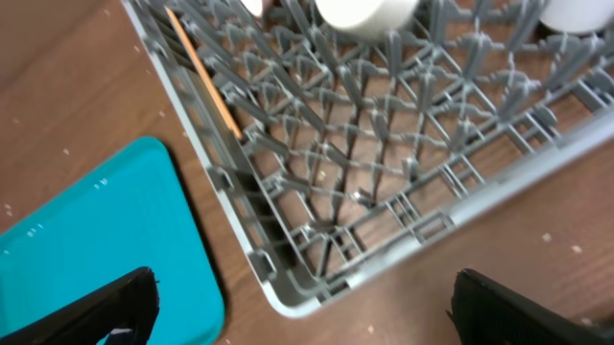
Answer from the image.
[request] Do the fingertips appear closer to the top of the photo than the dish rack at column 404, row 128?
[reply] no
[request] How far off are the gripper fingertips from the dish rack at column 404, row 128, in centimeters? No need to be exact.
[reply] 29
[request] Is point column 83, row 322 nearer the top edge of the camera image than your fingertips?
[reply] no
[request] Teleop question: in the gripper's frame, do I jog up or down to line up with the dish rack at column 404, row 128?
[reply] down
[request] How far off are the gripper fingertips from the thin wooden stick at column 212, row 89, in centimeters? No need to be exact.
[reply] 37
